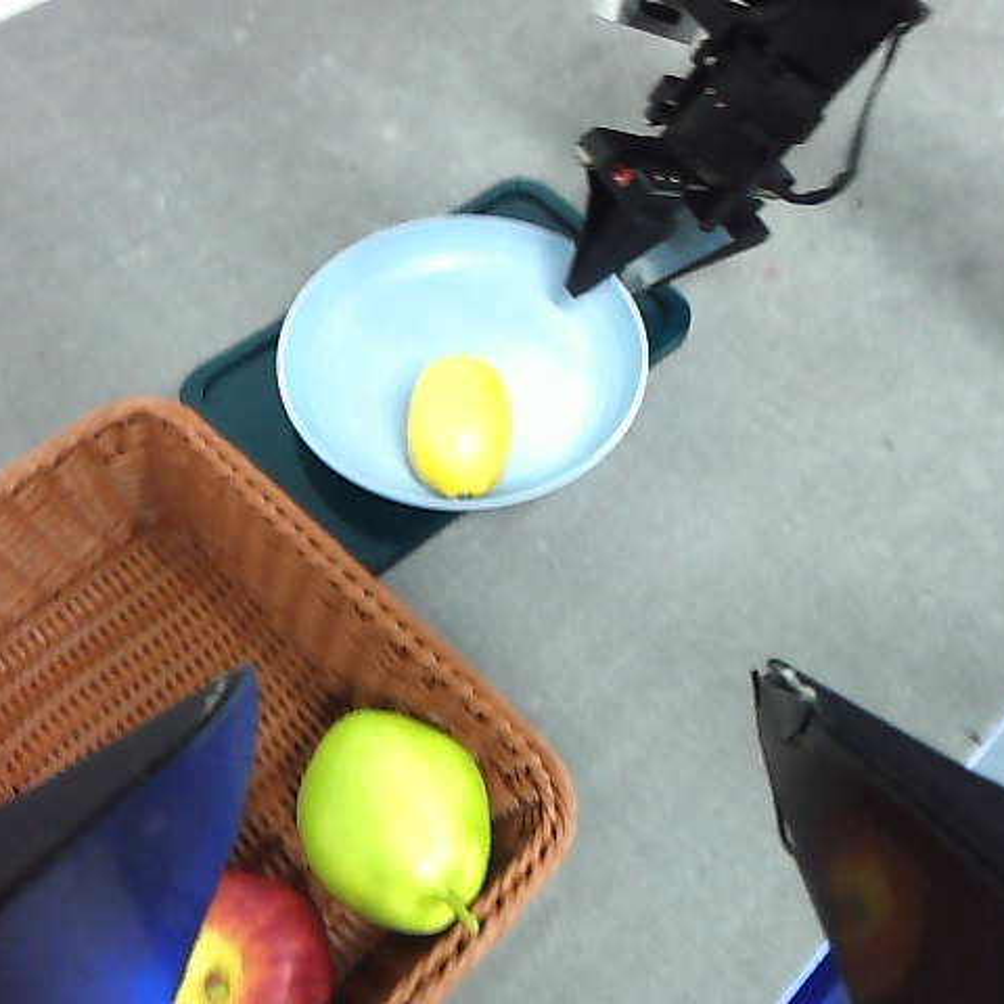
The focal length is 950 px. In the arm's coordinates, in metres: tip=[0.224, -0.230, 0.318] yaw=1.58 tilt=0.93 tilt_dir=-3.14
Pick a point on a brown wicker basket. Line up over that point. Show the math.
Brown wicker basket: pixel (36, 605)
Going straight down, the gripper lands at: (505, 978)
Offset right in the picture: about -0.228 m
Offset up in the picture: about 0.161 m
Picture right, in the arm's axes = (cos(yaw), sin(yaw)) = (cos(1.58), sin(1.58)) = (-0.009, 1.000)
Picture up, in the arm's axes = (-sin(yaw), cos(yaw)) = (-1.000, -0.009)
Move = offset right * picture right + offset up * picture up = -0.228 * (-0.009, 1.000) + 0.161 * (-1.000, -0.009) = (-0.159, -0.229) m
New position = tip + move = (0.224, -0.230) + (-0.159, -0.229) = (0.065, -0.459) m
Length of the move = sqrt((-0.159)^2 + (-0.229)^2) = 0.279 m
Lined up to begin with (within 0.02 m)? 0.279 >= 0.02, so no
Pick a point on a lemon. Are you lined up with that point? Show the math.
Lemon: pixel (459, 423)
Going straight down, the gripper lands at: (505, 978)
Offset right in the picture: about -0.023 m
Offset up in the picture: about 0.239 m
Picture right, in the arm's axes = (cos(yaw), sin(yaw)) = (cos(1.58), sin(1.58)) = (-0.009, 1.000)
Picture up, in the arm's axes = (-sin(yaw), cos(yaw)) = (-1.000, -0.009)
Move = offset right * picture right + offset up * picture up = -0.023 * (-0.009, 1.000) + 0.239 * (-1.000, -0.009) = (-0.239, -0.025) m
New position = tip + move = (0.224, -0.230) + (-0.239, -0.025) = (-0.015, -0.255) m
Length of the move = sqrt((-0.239)^2 + (-0.025)^2) = 0.240 m
Lined up (within 0.02 m)? 0.240 >= 0.02, so no
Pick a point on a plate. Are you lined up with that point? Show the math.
Plate: pixel (371, 337)
Going straight down, the gripper lands at: (505, 978)
Offset right in the picture: about -0.079 m
Offset up in the picture: about 0.335 m
Picture right, in the arm's axes = (cos(yaw), sin(yaw)) = (cos(1.58), sin(1.58)) = (-0.009, 1.000)
Picture up, in the arm's axes = (-sin(yaw), cos(yaw)) = (-1.000, -0.009)
Move = offset right * picture right + offset up * picture up = -0.079 * (-0.009, 1.000) + 0.335 * (-1.000, -0.009) = (-0.334, -0.082) m
New position = tip + move = (0.224, -0.230) + (-0.334, -0.082) = (-0.110, -0.312) m
Length of the move = sqrt((-0.334)^2 + (-0.082)^2) = 0.344 m
Lined up (within 0.02 m)? 0.344 >= 0.02, so no
